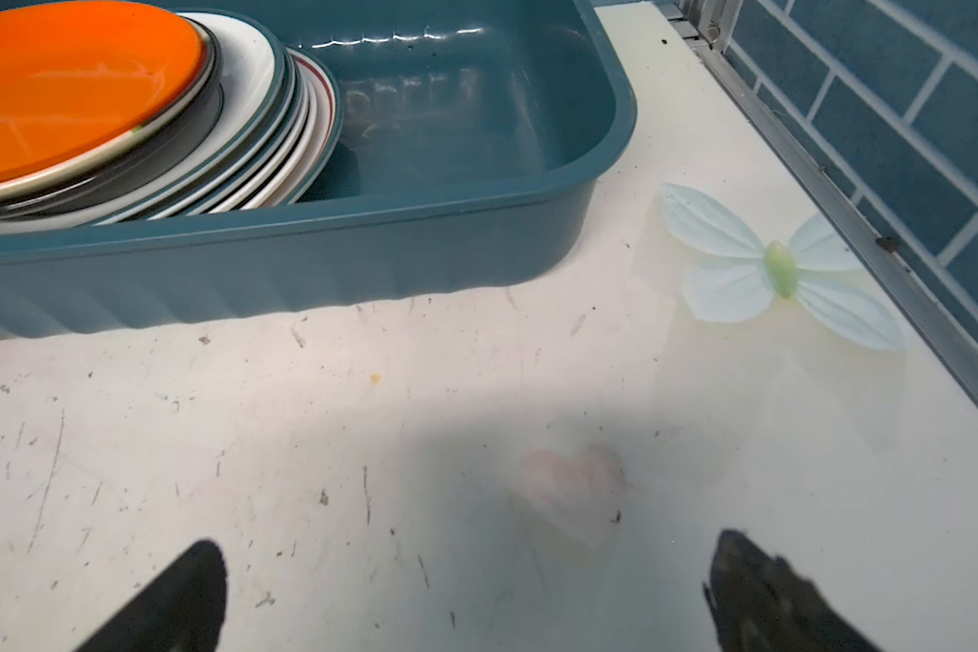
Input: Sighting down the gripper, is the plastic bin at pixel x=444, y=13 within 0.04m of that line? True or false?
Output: false
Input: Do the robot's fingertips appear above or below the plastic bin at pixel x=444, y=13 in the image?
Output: below
